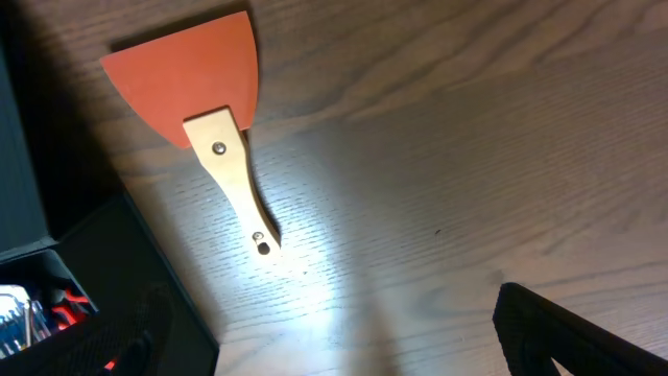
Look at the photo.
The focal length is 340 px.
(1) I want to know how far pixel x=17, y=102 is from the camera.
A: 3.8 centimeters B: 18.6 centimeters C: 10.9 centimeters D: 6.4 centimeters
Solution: B: 18.6 centimeters
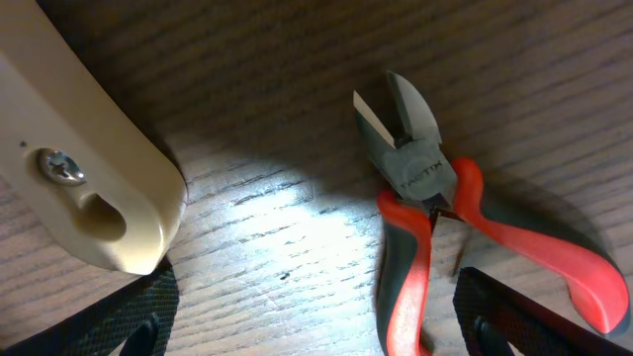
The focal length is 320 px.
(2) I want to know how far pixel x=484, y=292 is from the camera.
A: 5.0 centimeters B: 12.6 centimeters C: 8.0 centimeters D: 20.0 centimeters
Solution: C: 8.0 centimeters
